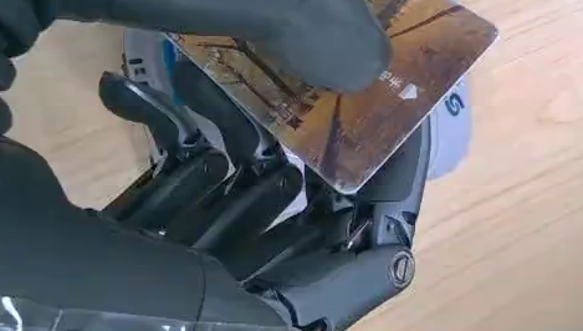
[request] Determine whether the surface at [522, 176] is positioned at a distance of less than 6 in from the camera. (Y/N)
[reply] N
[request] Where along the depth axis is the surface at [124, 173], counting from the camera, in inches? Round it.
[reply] 8 in
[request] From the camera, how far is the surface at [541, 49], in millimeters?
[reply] 251 mm
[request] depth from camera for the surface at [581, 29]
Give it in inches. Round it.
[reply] 10 in
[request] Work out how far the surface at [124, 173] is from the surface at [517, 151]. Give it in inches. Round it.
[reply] 7 in
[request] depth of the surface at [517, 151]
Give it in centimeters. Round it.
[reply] 27 cm
